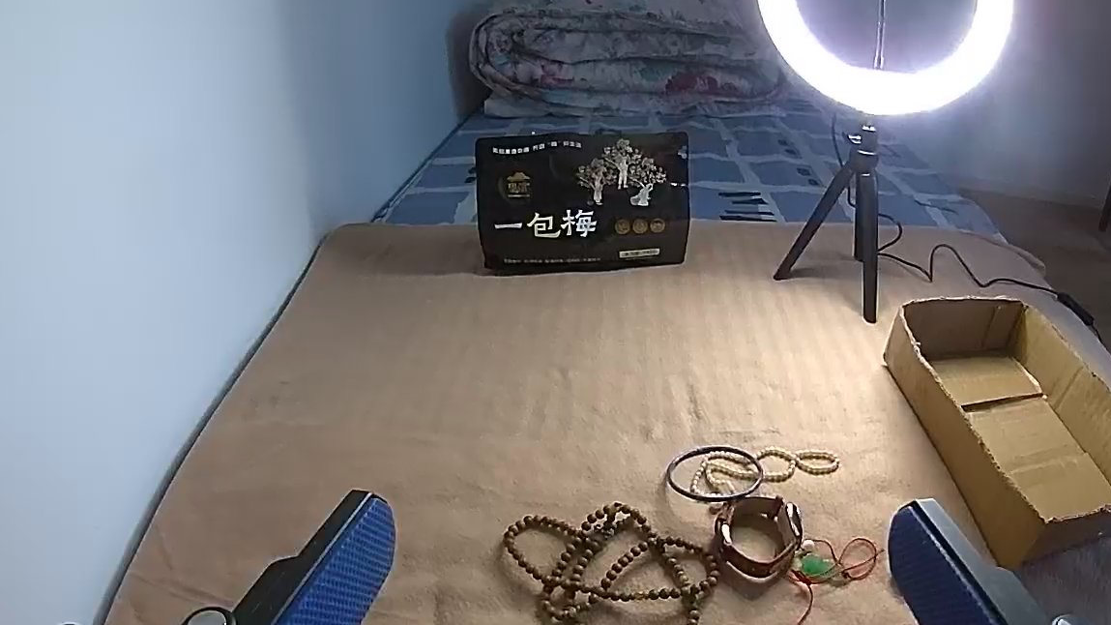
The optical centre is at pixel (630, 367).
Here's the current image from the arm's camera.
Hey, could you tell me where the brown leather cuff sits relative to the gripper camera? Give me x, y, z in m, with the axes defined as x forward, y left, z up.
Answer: 0.379, -0.083, -0.140
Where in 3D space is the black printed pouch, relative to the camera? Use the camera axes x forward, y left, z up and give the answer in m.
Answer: 0.636, 0.057, 0.142
